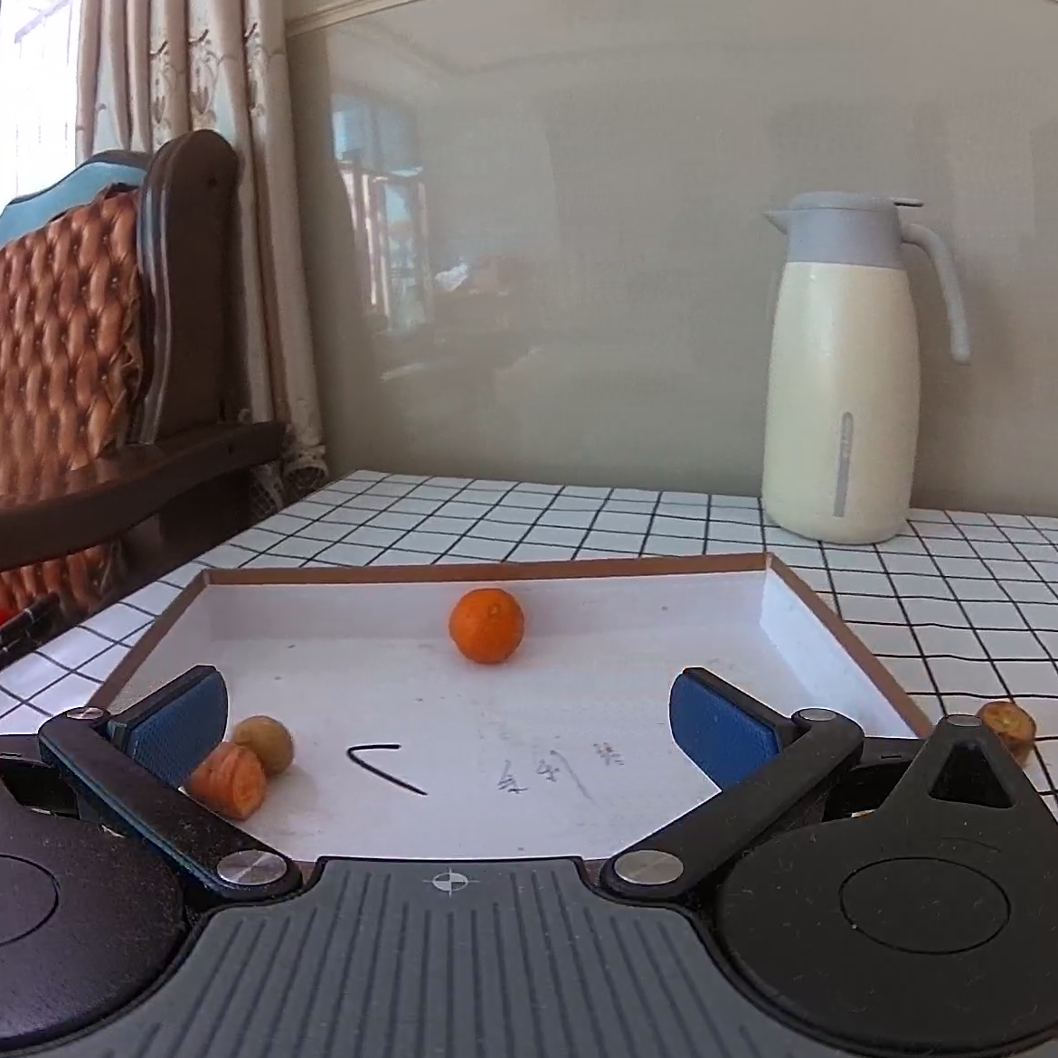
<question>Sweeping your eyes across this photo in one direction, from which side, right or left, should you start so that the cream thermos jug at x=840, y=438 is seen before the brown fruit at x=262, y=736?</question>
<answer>right</answer>
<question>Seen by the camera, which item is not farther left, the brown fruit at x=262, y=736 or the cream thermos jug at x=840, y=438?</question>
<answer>the cream thermos jug</answer>
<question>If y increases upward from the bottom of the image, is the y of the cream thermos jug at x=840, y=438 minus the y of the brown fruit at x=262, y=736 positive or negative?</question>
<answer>positive</answer>
